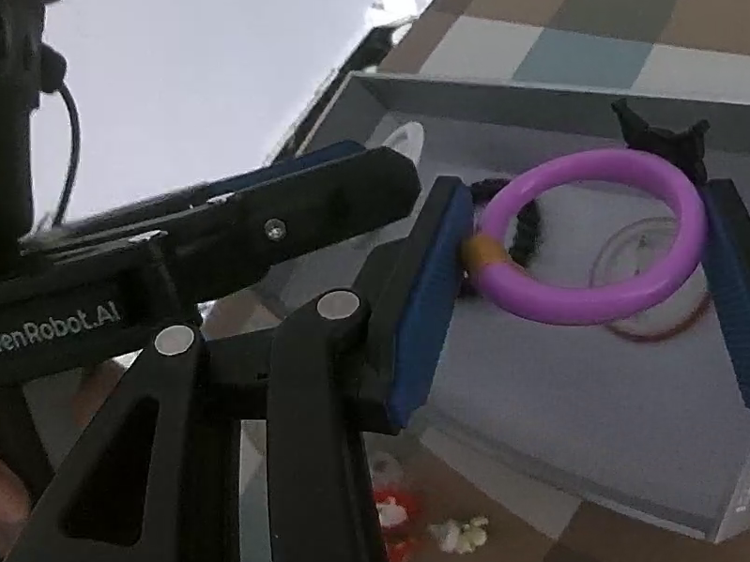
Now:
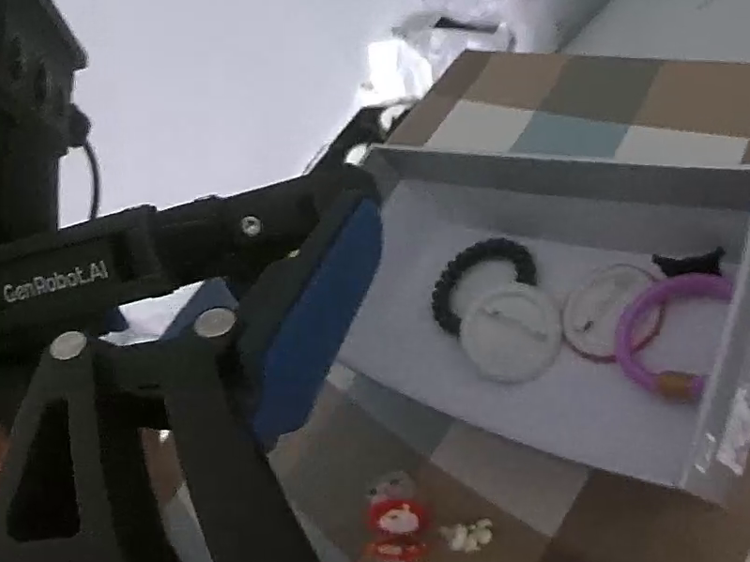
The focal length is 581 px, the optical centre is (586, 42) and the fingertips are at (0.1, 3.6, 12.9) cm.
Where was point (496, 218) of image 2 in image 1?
[500, 157]
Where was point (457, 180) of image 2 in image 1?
[455, 114]
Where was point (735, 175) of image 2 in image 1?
out of view
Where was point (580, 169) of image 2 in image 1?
[600, 102]
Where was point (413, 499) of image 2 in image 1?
[401, 489]
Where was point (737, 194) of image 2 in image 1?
out of view
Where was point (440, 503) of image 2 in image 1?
[434, 494]
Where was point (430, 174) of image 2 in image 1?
[423, 106]
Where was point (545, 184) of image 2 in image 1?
[559, 120]
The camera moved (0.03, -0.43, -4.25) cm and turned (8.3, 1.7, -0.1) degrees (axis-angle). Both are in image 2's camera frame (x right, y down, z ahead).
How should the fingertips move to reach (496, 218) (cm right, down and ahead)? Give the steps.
Same point in image 1: (500, 157)
Lens distortion: too large to triangulate
Depth ≈ 25.5 cm
Right of the camera ≈ -4.1 cm
Down from the camera ≈ 8.0 cm
From the fingertips = (right, down, depth) − fingertips = (-4.1, 8.0, 25.5) − (0.1, 3.6, 12.9) = (-4.2, 4.4, 12.6) cm
If I closed now, would that point be between the fingertips? no
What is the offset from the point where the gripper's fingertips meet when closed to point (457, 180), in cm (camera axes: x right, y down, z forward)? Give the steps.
Same point in image 1: (455, 114)
Lens distortion: small
Corrected for the turn = (455, 114) rotated by (-8.3, -1.7, 0.1) degrees = (432, 202)
Parallax in x = 432 − 457 = -25 px
Pixels from centre = 432 − 586 = -154 px
Depth = (focal length × move right − pixels from centre × move ahead) ÷ parallax = (581 × 0.03 − (-154) × (-4.25)) ÷ (-25) = (17.43 − 654.5) ÷ (-25) = -637.07 ÷ (-25) = 25.5 cm
Right of the camera ≈ -5.9 cm
Down from the camera ≈ 6.3 cm
From the fingertips = (right, down, depth) − fingertips = (-5.9, 6.3, 25.5) − (0.1, 3.6, 12.9) = (-6.0, 2.7, 12.6) cm
If I closed now, would that point be between the fingertips? no
